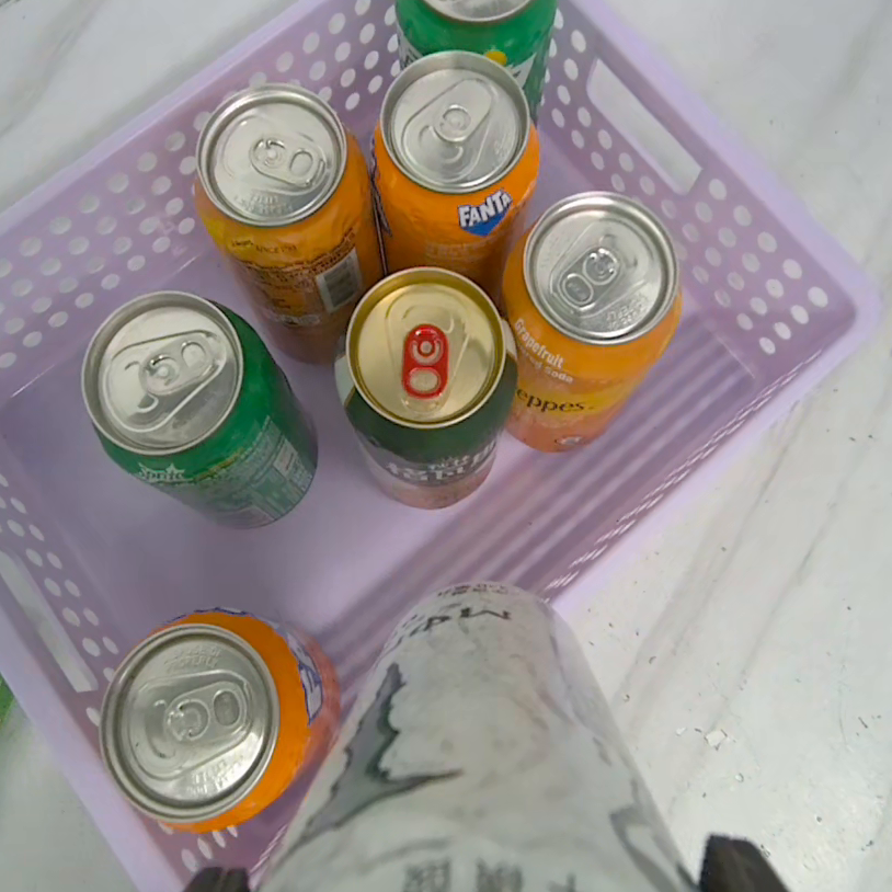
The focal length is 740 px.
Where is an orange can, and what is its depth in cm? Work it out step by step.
Position in the image: (593, 305)
Edge pixels: (509, 324), (678, 318)
Apparent size = √((678 - 509)² + (324 - 318)²) = 169 px
True size ≈ 5.6 cm
Distance = focal length × true size / apparent size = 740 × 5.6 / 169 = 24.5 cm
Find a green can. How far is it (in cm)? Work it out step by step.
Position in the image: (191, 406)
Edge pixels: (159, 489), (249, 325)
Apparent size = √((249 - 159)² + (489 - 325)²) = 187 px
True size ≈ 6.0 cm
Distance = focal length × true size / apparent size = 740 × 6.0 / 187 = 23.7 cm
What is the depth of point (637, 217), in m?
0.26
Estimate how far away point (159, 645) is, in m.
0.23
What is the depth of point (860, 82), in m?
0.39
